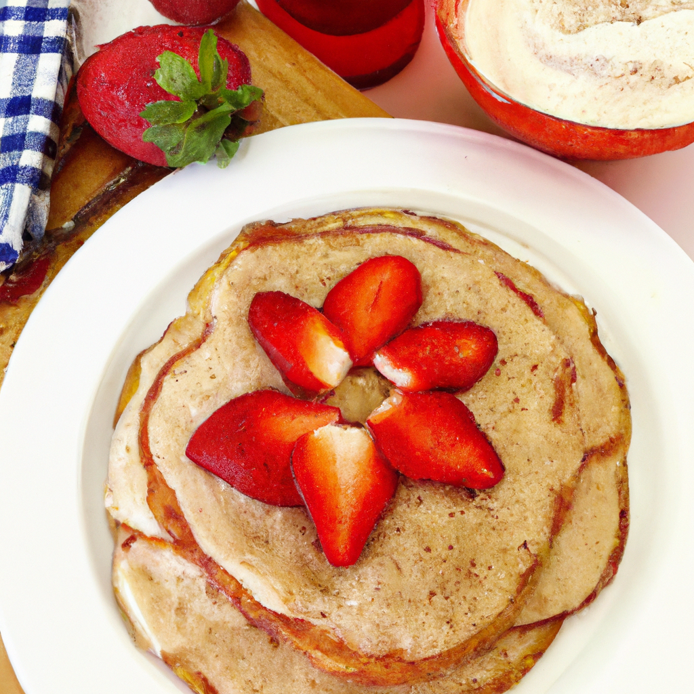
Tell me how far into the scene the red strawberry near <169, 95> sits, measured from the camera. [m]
I'd say 0.267 metres.
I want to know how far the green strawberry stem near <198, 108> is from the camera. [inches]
10.5 inches, roughly.
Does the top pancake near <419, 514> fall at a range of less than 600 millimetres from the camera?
Yes
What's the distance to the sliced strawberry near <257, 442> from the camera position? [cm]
It's 25.4 centimetres away.
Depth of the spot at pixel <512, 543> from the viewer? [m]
Maybe 0.258 metres.
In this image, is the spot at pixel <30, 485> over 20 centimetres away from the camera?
Yes
